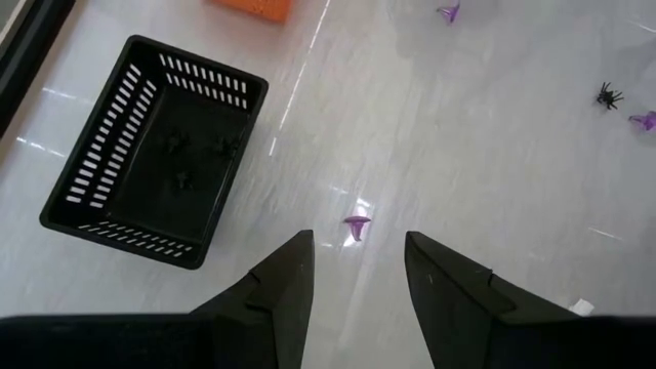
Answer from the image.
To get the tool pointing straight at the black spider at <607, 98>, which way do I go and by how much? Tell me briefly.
Jog 30.7cm right and 2.3cm up.
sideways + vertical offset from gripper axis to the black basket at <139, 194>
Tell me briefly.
Move 17.4cm left and 4.6cm down.
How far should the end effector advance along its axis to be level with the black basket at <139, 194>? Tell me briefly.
16.6cm more.
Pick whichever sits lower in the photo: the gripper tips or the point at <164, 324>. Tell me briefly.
In the photo, the point at <164, 324> appears lower than the gripper tips.
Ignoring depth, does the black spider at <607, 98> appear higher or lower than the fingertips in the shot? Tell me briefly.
In the shot, the black spider at <607, 98> appears higher than the fingertips.
